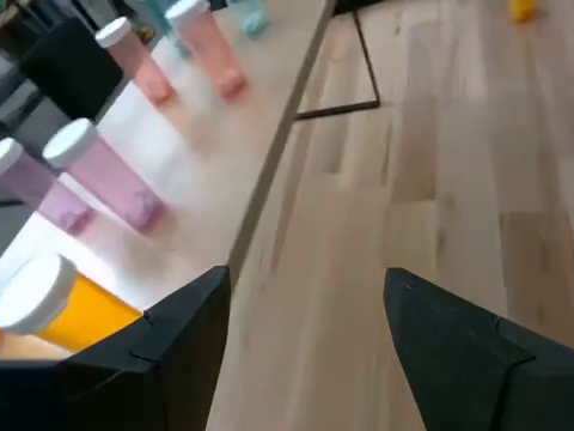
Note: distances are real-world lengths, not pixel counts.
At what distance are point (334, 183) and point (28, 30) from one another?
3.518 m

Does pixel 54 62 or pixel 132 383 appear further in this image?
pixel 54 62

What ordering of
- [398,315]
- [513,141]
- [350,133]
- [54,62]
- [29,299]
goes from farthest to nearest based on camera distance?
[54,62] > [350,133] > [513,141] > [29,299] > [398,315]

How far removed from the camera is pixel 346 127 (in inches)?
16.83

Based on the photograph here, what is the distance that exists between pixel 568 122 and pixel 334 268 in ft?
0.735

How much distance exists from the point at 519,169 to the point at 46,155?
0.326 meters

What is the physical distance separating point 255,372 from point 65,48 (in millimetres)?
3237

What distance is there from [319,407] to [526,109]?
0.303m

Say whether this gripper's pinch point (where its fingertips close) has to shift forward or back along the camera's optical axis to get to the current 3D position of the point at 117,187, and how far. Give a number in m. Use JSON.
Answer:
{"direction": "forward", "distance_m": 0.088}

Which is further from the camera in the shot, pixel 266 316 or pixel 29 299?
pixel 266 316

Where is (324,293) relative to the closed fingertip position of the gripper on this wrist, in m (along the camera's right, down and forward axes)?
(0.022, 0.043, 0.204)

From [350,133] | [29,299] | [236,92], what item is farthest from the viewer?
[350,133]

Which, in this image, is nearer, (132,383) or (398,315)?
(132,383)

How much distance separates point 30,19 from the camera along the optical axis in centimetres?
291.6

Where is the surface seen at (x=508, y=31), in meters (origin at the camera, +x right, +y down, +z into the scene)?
(0.234, -0.194, 0.411)

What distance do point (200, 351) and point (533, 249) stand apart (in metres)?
0.269

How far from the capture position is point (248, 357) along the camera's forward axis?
0.308 metres

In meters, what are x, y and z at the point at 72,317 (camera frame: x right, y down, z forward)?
(-0.071, 0.034, 0.125)

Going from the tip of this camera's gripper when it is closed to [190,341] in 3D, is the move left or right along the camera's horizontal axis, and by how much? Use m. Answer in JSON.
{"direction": "left", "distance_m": 0.025}

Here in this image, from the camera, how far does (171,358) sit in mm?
60

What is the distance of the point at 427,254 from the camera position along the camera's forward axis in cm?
29.9

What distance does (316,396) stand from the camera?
269 millimetres

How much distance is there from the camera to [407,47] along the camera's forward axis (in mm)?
469

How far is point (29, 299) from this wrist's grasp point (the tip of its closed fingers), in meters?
0.090

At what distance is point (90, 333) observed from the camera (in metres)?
0.131

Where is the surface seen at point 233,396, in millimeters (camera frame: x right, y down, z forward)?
(-41, 139, 293)

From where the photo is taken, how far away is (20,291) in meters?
0.124
